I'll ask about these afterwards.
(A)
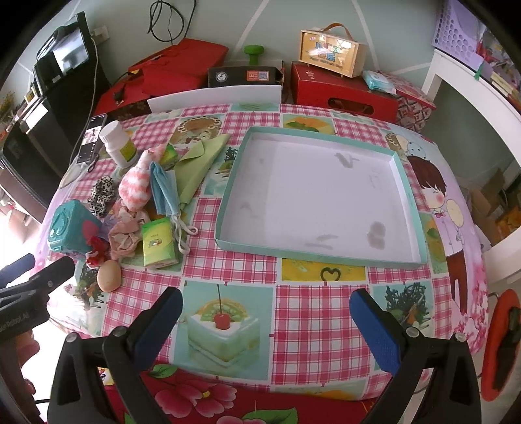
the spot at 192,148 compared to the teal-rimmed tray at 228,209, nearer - the teal-rimmed tray at 228,209
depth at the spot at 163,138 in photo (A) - 0.376 m
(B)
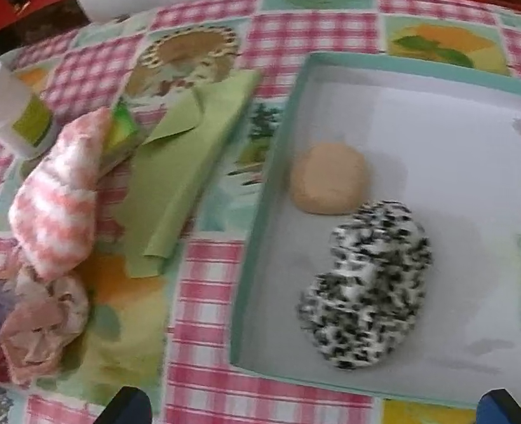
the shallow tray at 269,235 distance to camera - 0.238 m
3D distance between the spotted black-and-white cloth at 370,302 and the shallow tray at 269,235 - 0.080 m
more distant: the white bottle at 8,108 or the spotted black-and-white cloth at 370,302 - the white bottle
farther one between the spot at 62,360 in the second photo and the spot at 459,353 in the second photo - the spot at 62,360 in the second photo
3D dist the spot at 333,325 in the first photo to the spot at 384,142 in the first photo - 0.399 m
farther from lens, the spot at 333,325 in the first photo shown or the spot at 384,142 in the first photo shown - the spot at 384,142 in the first photo shown
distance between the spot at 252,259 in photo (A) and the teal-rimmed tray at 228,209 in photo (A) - 0.079 m
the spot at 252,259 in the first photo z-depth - 0.252 m
